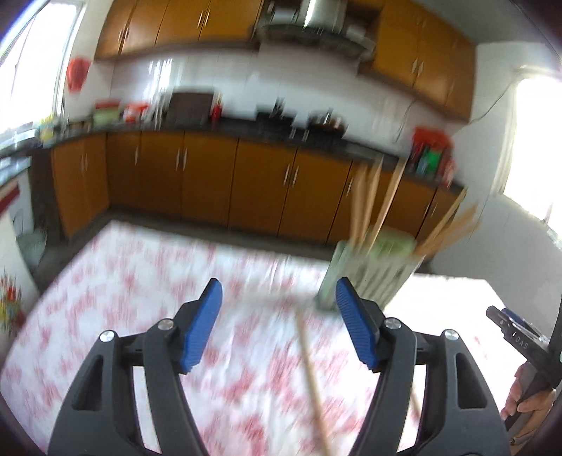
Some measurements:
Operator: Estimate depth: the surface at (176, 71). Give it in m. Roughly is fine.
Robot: 1.5 meters
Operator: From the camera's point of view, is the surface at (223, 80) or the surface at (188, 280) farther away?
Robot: the surface at (223, 80)
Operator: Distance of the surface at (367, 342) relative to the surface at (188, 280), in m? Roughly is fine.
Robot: 0.3 meters
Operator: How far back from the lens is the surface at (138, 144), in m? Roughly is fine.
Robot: 1.3 meters
